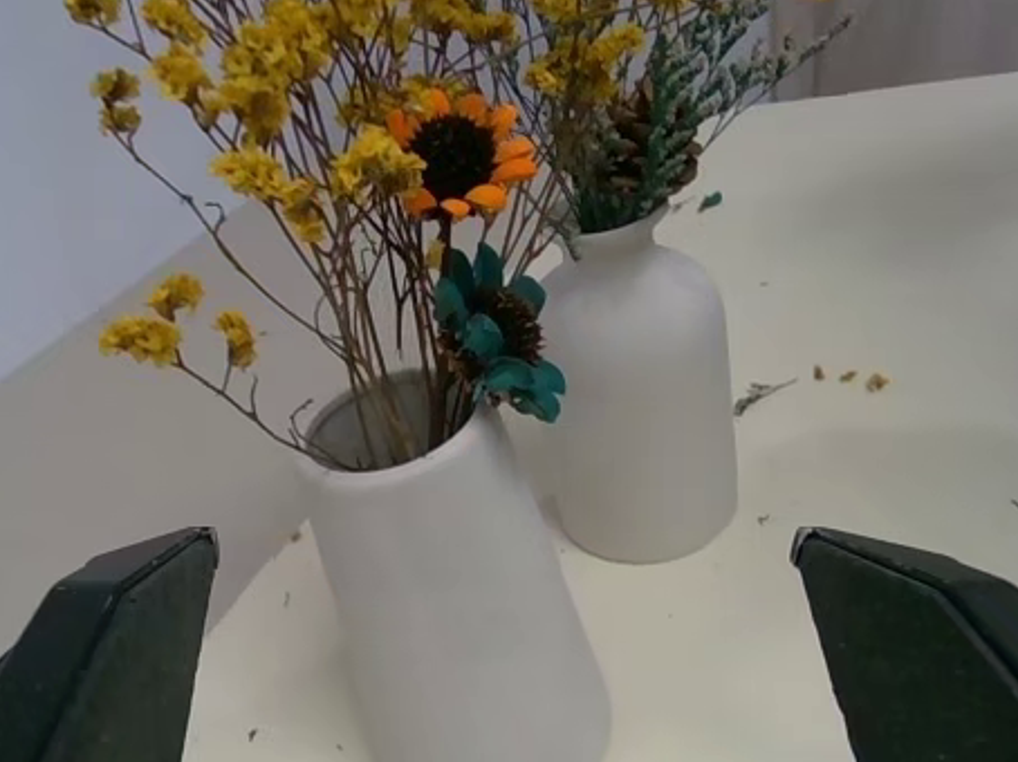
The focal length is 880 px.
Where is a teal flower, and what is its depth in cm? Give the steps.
Pixel: (489, 323)
Opposite edges: (478, 250), (514, 405)
Size in the image = √((514 - 478)² + (405 - 250)²) = 159 px
True size ≈ 3.8 cm
Distance from the camera = focal length × true size / size in the image = 880 × 3.8 / 159 = 21.0 cm
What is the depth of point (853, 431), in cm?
39.1
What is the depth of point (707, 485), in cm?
34.6
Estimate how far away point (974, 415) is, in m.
0.376
